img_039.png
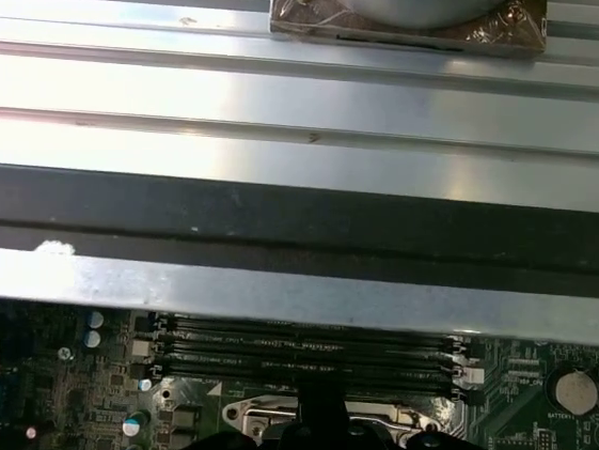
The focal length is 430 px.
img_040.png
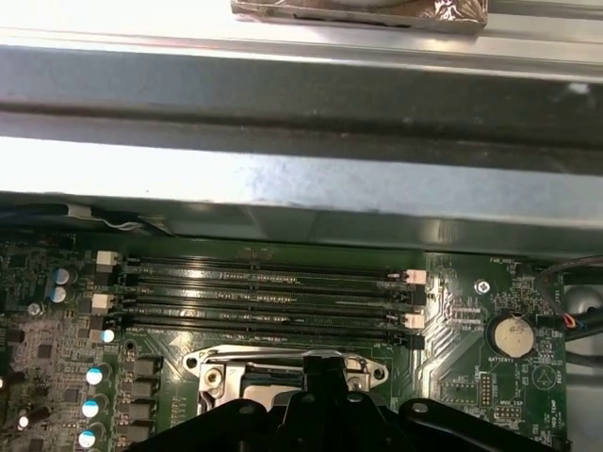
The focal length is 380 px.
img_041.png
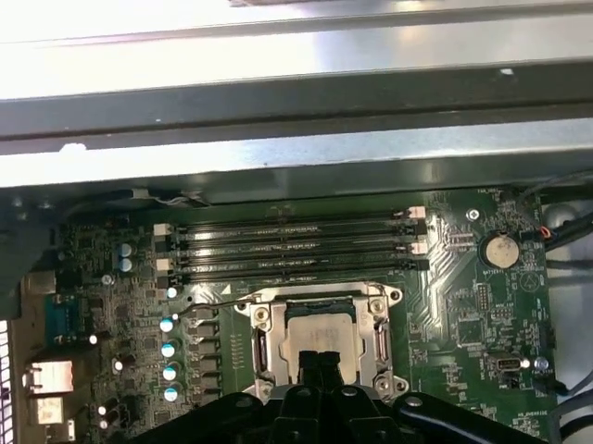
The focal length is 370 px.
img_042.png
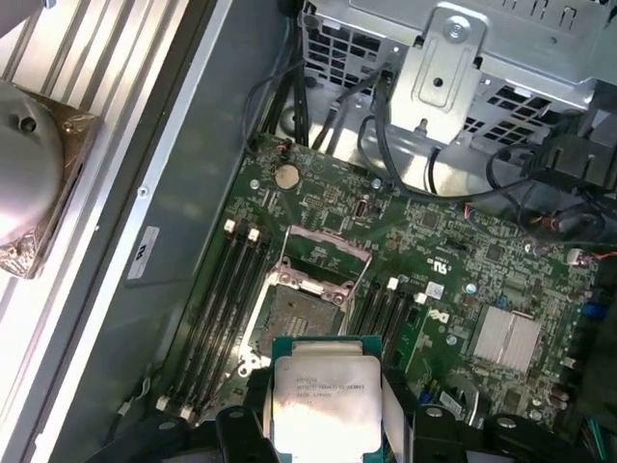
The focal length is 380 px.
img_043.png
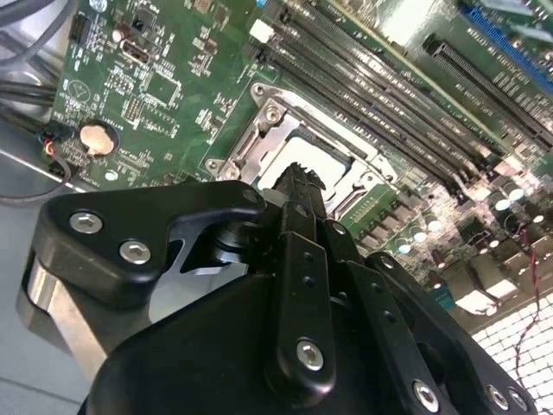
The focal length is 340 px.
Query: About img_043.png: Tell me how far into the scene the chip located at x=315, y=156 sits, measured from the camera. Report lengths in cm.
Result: Looks like 19.7 cm.
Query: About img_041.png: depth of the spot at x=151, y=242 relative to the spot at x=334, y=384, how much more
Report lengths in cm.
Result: It's 9.9 cm deeper.
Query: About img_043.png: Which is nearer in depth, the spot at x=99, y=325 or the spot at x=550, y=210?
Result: The spot at x=99, y=325 is the nearer one.
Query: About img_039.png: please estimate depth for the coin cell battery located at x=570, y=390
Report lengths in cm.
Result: It's roughly 19.5 cm from the lens.
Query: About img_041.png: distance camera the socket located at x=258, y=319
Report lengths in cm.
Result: The depth is 21.8 cm.
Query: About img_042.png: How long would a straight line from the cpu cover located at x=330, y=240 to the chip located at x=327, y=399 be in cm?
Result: roughly 16.8 cm
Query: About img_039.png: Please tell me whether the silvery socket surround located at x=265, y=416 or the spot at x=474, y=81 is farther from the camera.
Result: The spot at x=474, y=81 is further.
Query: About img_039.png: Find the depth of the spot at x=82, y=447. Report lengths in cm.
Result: Its depth is about 19.1 cm.
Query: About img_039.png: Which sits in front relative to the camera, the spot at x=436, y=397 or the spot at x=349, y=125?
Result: The spot at x=436, y=397.
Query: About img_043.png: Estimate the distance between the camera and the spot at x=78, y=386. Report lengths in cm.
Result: Roughly 15.5 cm from the viewpoint.
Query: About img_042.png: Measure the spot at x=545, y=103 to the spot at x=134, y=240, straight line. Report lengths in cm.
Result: Around 26.1 cm, point to point.
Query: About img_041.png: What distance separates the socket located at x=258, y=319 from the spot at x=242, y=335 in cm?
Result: Roughly 1.7 cm.
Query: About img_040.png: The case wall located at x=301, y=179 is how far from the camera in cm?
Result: About 4.6 cm from the camera.
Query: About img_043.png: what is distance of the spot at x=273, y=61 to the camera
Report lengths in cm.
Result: Close to 17.1 cm.
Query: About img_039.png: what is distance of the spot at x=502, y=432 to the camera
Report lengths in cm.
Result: Its depth is about 19.7 cm.
